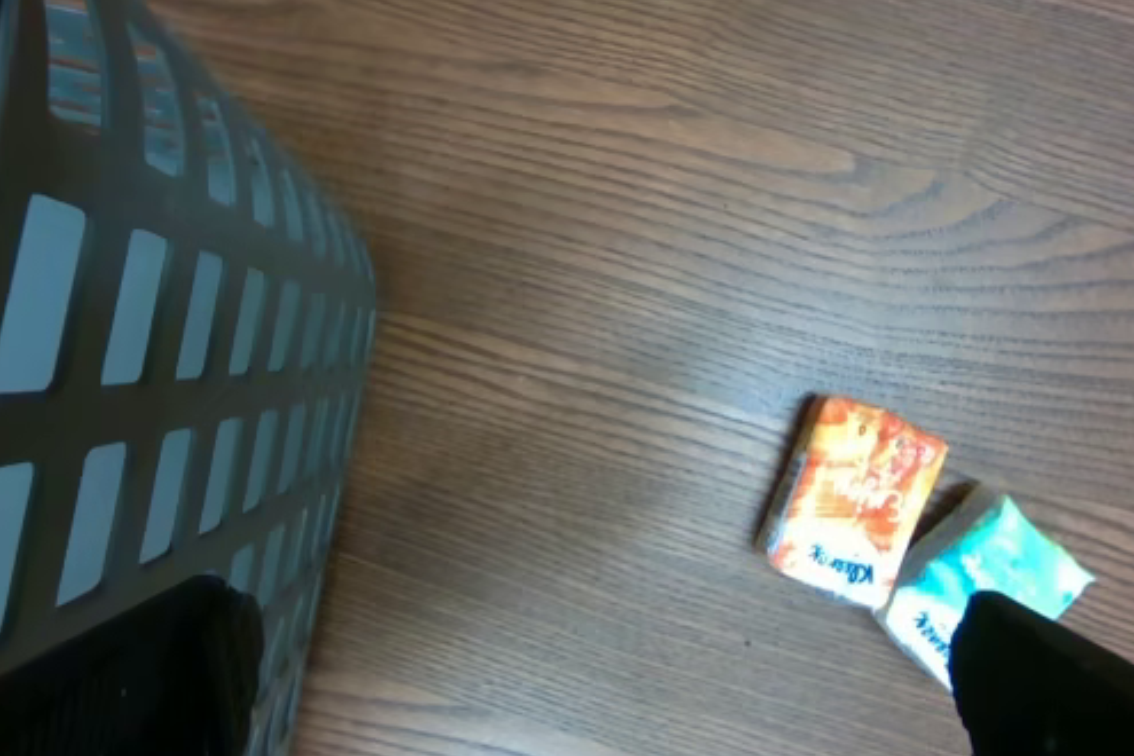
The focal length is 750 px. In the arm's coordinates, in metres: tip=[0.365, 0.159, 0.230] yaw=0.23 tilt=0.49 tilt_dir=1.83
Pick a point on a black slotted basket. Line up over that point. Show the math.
Black slotted basket: pixel (115, 392)
Where the gripper would land: (606, 452)
Gap right in the picture ≈ -0.080 m
Gap up in the picture ≈ 0.029 m
Picture right, in the arm's axes = (cos(yaw), sin(yaw)) = (cos(0.23), sin(0.23)) = (0.974, 0.228)
Picture up, in the arm's axes = (-sin(yaw), cos(yaw)) = (-0.228, 0.974)
Move = gap right * picture right + gap up * picture up = -0.080 * (0.974, 0.228) + 0.029 * (-0.228, 0.974) = (-0.085, 0.010) m
Goal = tip + move = (0.365, 0.159) + (-0.085, 0.010) = (0.280, 0.169) m
Distance to move = sqrt((-0.085)^2 + 0.010^2) = 0.086 m
Lined up before moving (within 0.02 m)? 0.086 >= 0.02, so no
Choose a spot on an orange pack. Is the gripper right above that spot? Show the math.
Orange pack: pixel (857, 482)
Where the gripper would land: (606, 452)
Gap right in the picture ≈ 0.103 m
Gap up in the picture ≈ -0.010 m
Picture right, in the arm's axes = (cos(yaw), sin(yaw)) = (cos(0.23), sin(0.23)) = (0.974, 0.228)
Picture up, in the arm's axes = (-sin(yaw), cos(yaw)) = (-0.228, 0.974)
Move = gap right * picture right + gap up * picture up = 0.103 * (0.974, 0.228) + (-0.010) * (-0.228, 0.974) = (0.103, 0.014) m
Goal = tip + move = (0.365, 0.159) + (0.103, 0.014) = (0.468, 0.173) m
Distance to move = sqrt(0.103^2 + 0.014^2) = 0.104 m
Lined up (within 0.02 m)? 0.104 >= 0.02, so no
